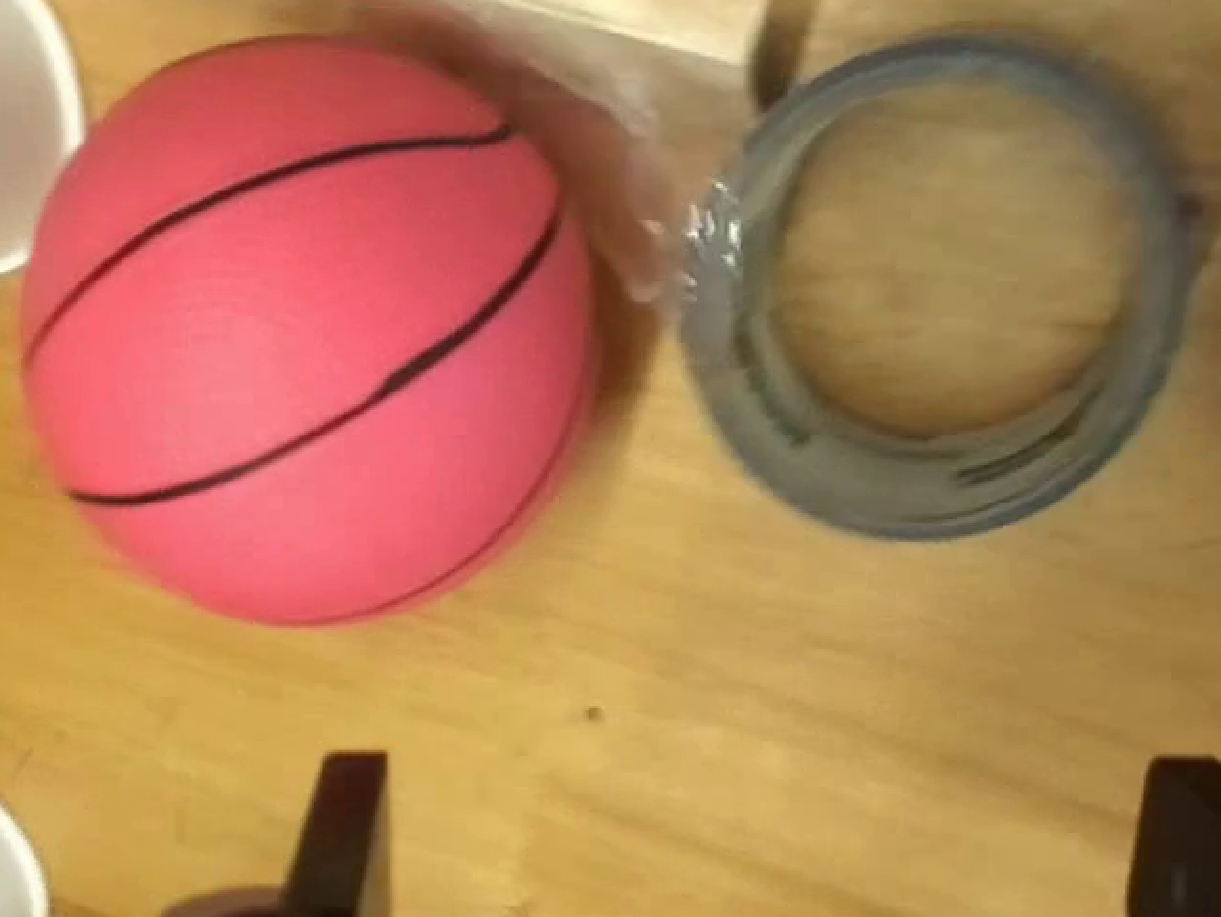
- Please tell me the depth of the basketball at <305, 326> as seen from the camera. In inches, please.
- about 9.8 in
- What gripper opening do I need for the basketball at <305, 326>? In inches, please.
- about 4.4 in
